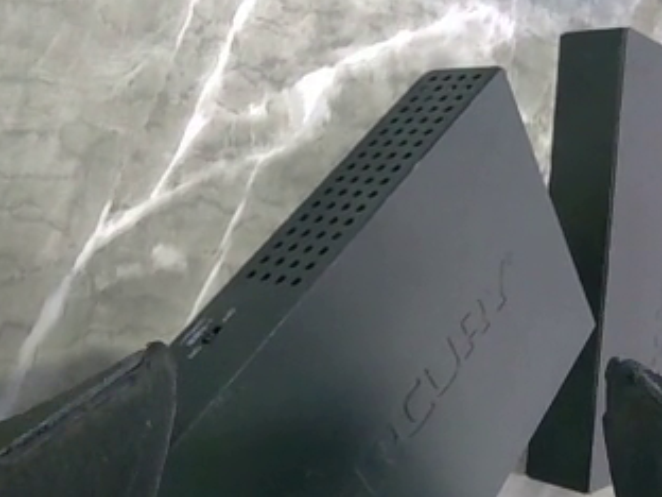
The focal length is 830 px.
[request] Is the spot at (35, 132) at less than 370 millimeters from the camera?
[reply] yes
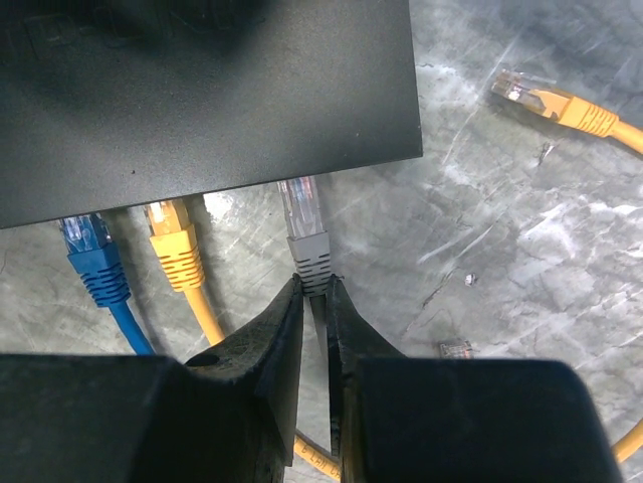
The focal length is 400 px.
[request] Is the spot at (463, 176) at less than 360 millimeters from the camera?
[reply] yes
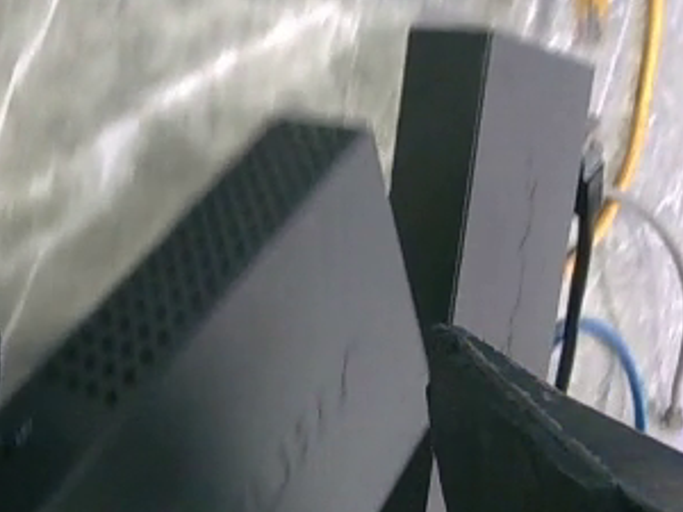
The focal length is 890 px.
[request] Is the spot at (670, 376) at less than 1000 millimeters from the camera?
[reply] yes
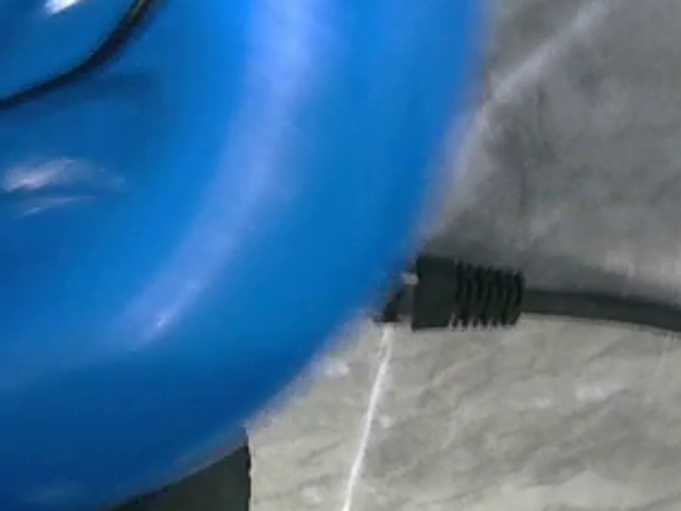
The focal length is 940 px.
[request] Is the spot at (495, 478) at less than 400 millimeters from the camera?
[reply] yes
